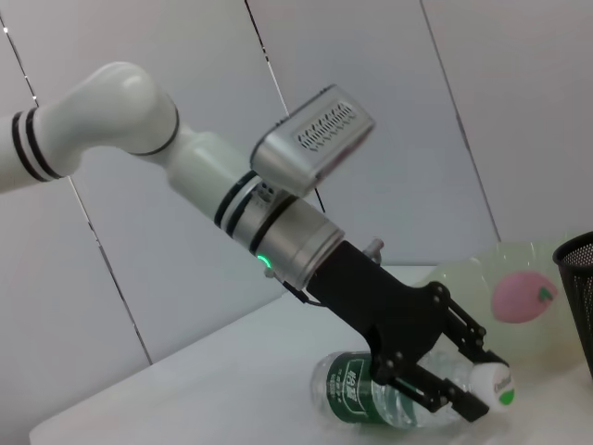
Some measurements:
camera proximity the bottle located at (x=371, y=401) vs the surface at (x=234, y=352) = bottle located at (x=371, y=401)
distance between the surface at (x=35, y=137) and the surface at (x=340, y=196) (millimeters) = 657
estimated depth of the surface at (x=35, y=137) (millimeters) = 434
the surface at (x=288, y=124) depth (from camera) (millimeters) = 368
